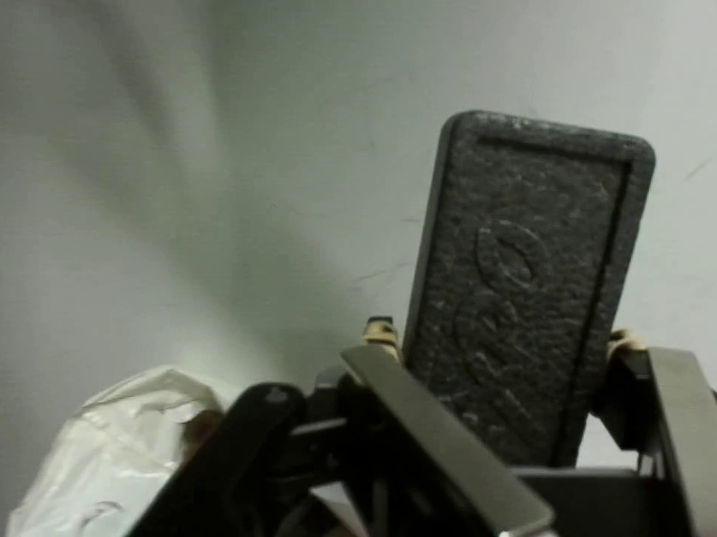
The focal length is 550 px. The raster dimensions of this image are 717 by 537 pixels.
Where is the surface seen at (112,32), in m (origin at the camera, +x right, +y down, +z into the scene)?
(-0.126, -0.121, 0.289)

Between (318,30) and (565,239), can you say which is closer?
(565,239)

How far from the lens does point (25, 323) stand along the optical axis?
0.39 metres

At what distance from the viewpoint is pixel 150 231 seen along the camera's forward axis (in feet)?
1.07

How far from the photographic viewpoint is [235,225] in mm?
306

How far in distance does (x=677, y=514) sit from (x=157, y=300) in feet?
1.03

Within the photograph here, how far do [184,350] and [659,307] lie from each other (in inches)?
10.72

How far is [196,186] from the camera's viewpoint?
305 millimetres

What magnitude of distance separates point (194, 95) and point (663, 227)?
236 millimetres

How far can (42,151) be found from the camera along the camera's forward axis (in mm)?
330

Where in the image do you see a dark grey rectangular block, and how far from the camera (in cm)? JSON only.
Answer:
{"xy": [526, 246], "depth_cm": 13.0}

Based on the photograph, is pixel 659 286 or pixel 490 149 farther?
pixel 659 286

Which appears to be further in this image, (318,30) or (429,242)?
(318,30)

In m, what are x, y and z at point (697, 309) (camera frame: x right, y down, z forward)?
(0.155, 0.019, 0.243)

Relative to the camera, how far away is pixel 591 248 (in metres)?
0.13

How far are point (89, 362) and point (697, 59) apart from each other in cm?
38.8

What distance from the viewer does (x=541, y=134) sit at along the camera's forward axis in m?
0.12

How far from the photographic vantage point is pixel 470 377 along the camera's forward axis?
13.6 cm
